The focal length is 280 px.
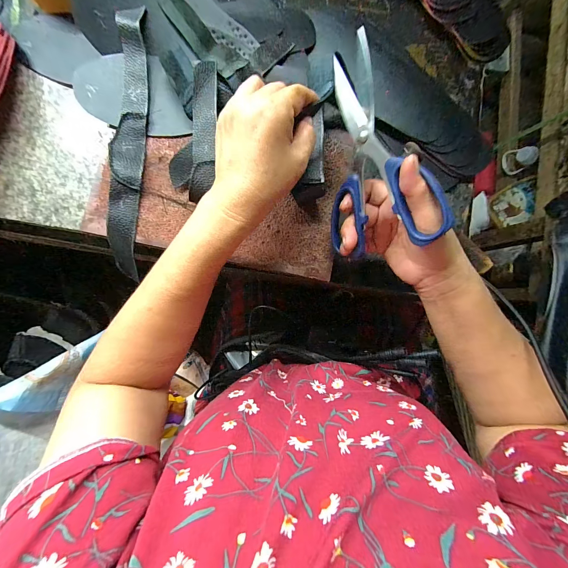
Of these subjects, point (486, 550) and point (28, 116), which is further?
point (28, 116)

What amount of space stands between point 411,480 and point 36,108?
535 mm

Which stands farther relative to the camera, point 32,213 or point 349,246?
point 32,213

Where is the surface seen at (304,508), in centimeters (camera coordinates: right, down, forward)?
(1.2, 13.5, 16.8)

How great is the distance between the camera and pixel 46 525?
0.500ft

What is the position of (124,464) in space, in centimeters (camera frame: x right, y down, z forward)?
(-11.0, 12.5, 19.3)

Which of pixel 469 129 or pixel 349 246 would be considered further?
pixel 469 129

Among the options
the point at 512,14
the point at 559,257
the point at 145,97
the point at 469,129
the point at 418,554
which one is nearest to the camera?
the point at 418,554

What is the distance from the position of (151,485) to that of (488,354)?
1.017ft

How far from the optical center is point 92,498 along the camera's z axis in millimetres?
168

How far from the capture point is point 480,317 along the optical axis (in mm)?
266

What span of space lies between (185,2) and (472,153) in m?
0.393

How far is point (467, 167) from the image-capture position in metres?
0.378

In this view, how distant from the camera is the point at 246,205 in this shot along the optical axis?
0.736ft

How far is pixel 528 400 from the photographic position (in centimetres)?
26.2

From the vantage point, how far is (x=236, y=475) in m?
0.190

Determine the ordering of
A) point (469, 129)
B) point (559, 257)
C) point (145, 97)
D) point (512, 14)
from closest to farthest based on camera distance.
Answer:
point (145, 97) → point (469, 129) → point (559, 257) → point (512, 14)

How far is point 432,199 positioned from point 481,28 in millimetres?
372

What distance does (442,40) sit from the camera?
1.326 feet

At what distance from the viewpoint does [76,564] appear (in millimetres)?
139

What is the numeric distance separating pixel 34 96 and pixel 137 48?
0.480ft

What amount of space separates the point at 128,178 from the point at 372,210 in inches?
10.25

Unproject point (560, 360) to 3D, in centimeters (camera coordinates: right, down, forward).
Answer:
(49.0, 13.6, 49.6)
